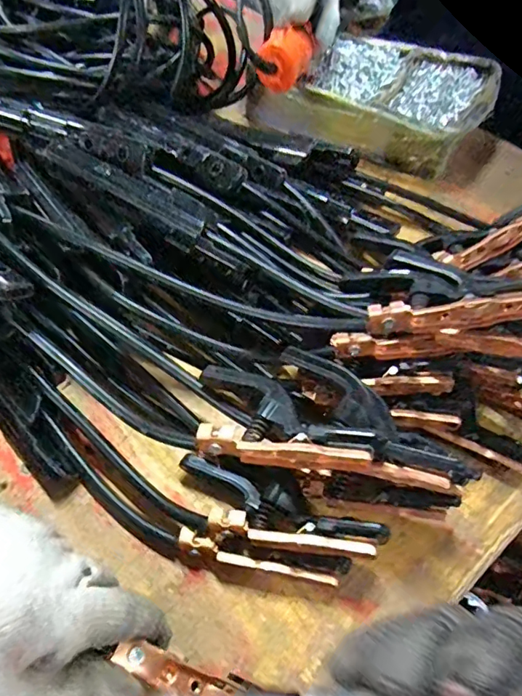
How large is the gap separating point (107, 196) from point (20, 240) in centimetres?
7.6

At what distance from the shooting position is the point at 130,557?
0.308 metres

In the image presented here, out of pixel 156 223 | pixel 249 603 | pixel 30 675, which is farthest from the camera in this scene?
pixel 156 223

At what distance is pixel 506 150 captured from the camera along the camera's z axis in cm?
56.9

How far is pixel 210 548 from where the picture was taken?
0.293m

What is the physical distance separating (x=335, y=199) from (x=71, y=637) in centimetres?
39.0

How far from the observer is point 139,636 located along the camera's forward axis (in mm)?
233

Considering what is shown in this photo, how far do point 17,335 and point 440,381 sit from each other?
280 mm

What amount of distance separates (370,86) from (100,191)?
348 mm

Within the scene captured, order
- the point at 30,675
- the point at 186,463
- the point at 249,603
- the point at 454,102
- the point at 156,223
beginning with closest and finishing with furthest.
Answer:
the point at 30,675
the point at 249,603
the point at 186,463
the point at 156,223
the point at 454,102

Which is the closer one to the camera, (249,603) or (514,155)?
(249,603)

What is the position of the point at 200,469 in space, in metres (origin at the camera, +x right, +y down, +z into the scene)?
(-0.039, 0.079, 0.327)

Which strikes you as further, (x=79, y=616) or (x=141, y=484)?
(x=141, y=484)

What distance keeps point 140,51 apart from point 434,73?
0.329 m

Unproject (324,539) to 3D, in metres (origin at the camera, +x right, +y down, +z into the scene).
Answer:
(0.035, 0.105, 0.277)

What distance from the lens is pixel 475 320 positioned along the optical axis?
0.295 metres

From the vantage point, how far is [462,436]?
1.125 ft

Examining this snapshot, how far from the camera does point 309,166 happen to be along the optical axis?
485mm

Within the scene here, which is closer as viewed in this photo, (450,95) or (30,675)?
(30,675)

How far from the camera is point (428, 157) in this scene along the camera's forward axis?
0.516 meters

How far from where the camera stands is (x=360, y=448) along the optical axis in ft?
0.849

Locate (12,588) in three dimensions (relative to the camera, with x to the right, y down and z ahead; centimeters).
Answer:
(-9.7, 9.4, 19.8)

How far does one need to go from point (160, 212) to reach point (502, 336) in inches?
9.58
